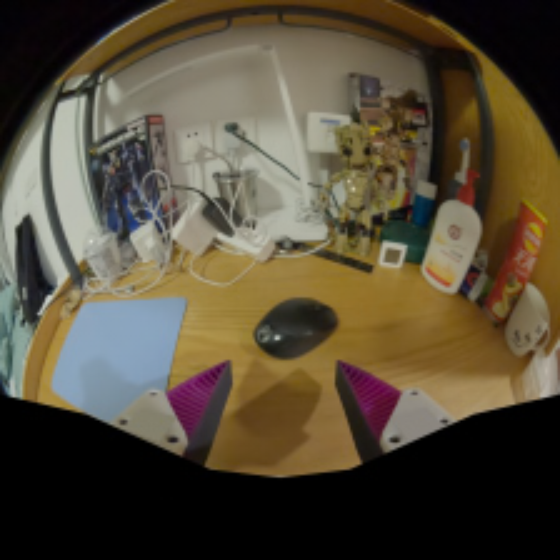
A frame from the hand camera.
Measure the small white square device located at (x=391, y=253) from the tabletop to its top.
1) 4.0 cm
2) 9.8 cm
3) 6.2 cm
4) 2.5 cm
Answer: 1)
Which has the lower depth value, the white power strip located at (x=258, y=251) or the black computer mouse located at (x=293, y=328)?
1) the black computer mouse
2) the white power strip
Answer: 1)
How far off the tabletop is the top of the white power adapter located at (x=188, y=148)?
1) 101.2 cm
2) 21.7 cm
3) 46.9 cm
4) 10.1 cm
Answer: 2)
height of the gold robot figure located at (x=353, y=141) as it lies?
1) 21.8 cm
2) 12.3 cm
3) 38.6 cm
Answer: 1)
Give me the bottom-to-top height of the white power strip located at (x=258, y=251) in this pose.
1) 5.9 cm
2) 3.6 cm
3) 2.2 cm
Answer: 2)
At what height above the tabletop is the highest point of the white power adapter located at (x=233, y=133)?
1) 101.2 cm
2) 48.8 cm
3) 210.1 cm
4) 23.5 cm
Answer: 4)
